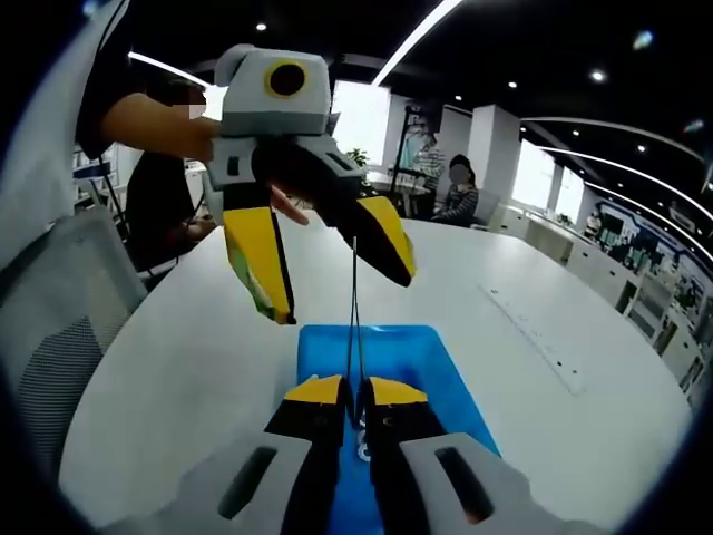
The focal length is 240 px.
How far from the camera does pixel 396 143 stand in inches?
155.27

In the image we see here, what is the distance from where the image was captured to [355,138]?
151.30 inches

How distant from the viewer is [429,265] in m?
0.466

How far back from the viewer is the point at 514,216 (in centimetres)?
272.1

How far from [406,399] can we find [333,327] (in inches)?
4.54

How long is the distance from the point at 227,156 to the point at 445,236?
677 millimetres

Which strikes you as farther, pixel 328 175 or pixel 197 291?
pixel 197 291

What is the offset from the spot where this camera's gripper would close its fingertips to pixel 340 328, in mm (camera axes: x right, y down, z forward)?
(-18, -15, 67)

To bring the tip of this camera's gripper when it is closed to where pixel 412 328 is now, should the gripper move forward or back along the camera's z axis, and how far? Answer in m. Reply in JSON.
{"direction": "forward", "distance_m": 0.080}

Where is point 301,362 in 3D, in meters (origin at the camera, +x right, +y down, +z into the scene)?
(-0.040, 0.065, 0.157)

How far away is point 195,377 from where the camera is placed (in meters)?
0.166

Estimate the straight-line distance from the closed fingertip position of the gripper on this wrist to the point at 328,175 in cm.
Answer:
12.2

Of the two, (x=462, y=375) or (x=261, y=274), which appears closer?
(x=261, y=274)

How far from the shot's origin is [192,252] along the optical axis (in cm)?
38.1

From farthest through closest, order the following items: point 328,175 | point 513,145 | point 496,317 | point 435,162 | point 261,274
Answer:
point 513,145
point 435,162
point 496,317
point 328,175
point 261,274

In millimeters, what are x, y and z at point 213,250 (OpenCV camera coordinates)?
(-283, -43, 399)

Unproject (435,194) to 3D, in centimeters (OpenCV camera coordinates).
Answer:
(87.0, -87.6, 245.2)

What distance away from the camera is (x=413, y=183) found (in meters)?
2.129

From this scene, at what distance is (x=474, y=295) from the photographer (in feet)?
1.244

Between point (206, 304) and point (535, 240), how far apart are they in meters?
3.295

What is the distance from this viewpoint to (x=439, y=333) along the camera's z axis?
28.0 cm

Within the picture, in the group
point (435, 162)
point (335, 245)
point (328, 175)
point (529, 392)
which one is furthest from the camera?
point (435, 162)

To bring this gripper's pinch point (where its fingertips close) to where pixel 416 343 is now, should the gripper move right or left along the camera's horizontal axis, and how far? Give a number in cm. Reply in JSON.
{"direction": "right", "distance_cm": 5.0}

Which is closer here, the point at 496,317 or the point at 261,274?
the point at 261,274

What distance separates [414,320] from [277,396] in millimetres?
195

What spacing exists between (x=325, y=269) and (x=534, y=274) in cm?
56.8

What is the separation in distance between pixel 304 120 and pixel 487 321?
0.343 meters
